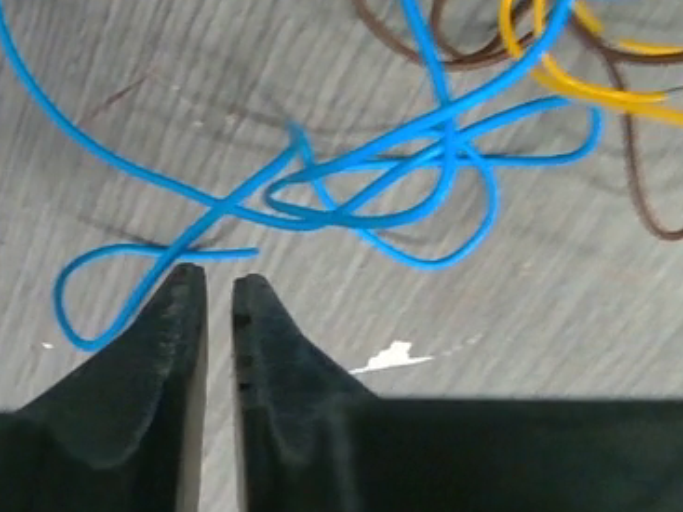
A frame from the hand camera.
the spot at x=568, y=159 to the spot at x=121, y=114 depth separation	24 millimetres
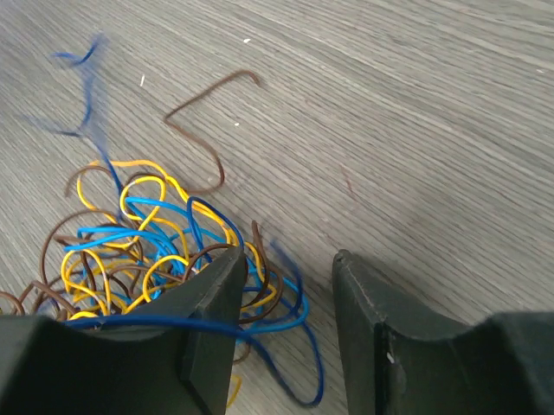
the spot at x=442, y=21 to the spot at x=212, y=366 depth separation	62 millimetres
